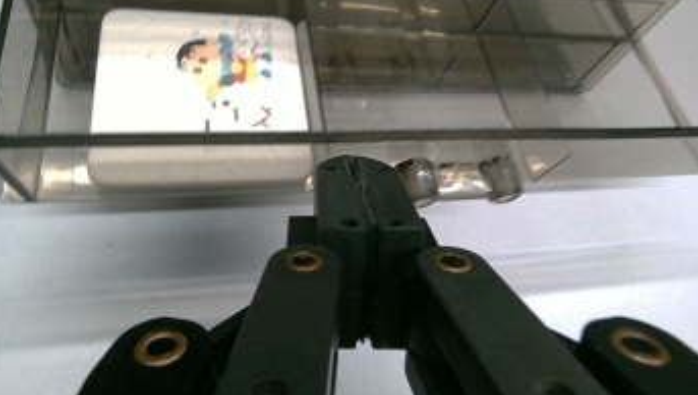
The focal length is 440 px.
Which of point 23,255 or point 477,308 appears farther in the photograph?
point 23,255

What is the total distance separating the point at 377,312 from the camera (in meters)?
0.083

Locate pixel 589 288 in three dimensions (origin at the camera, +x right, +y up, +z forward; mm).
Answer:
(90, -34, 171)

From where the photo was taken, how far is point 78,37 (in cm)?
14.0

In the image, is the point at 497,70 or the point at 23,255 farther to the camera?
the point at 497,70

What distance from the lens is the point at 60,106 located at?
6.06 inches

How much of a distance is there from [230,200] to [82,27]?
74 mm

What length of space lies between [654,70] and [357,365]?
0.558 ft

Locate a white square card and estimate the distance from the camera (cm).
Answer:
[200, 86], 12.1 cm

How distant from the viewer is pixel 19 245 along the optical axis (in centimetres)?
13.0

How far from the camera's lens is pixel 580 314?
165 millimetres

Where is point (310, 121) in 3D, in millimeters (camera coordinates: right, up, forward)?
(-11, 22, 125)

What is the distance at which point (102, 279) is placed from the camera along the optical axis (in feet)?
0.429

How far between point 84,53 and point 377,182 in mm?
120

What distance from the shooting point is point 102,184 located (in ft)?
0.345

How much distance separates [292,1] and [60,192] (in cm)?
9.3

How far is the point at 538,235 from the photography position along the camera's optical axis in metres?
0.177

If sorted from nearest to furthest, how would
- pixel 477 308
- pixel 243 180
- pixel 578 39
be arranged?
pixel 477 308 < pixel 243 180 < pixel 578 39
